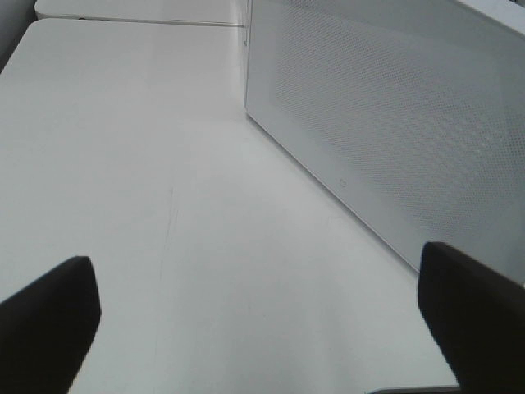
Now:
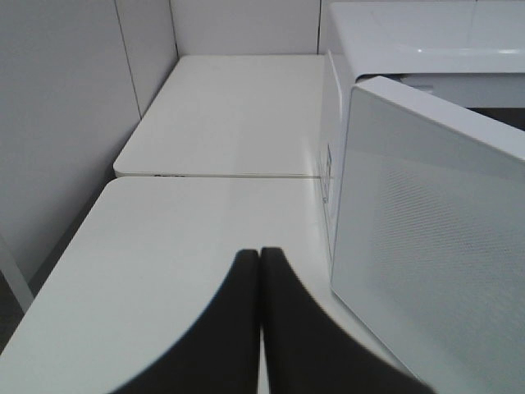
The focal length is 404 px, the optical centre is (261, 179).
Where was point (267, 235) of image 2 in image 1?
[193, 74]
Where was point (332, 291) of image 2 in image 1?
[247, 114]
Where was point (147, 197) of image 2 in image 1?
[72, 38]
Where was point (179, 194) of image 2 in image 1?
[105, 36]
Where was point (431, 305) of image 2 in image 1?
[315, 105]
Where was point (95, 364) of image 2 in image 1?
[40, 168]
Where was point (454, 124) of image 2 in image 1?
out of view
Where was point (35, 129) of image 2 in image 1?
out of view
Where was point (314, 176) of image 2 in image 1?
[239, 25]
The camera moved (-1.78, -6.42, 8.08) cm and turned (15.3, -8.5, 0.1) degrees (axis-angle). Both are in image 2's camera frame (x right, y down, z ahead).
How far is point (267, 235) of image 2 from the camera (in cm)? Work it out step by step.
Match in image 1: (193, 74)
Lens distortion: small
Corrected for the turn = (193, 74) rotated by (-15.3, 8.5, -0.1) degrees = (255, 185)
Parallax in y = 185 − 235 = -50 px
Pixels from centre = 185 − 179 = 6 px
Depth = (focal length × move down − pixels from centre × move ahead) ÷ parallax = (404 × (-6.42) − 6 × 8.08) ÷ (-50) = (-2593.68 − 48.48) ÷ (-50) = -2642.16 ÷ (-50) = 52.8 cm
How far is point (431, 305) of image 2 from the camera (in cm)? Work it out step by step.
Match in image 1: (315, 105)
Lens distortion: small
Corrected for the turn = (315, 105) rotated by (-15.3, 8.5, -0.1) degrees = (377, 213)
Parallax in y = 213 − 305 = -92 px
Pixels from centre = 213 − 179 = 34 px
Depth = (focal length × move down − pixels from centre × move ahead) ÷ parallax = (404 × (-6.42) − 34 × 8.08) ÷ (-92) = (-2593.68 − 274.72) ÷ (-92) = -2868.4 ÷ (-92) = 31.2 cm
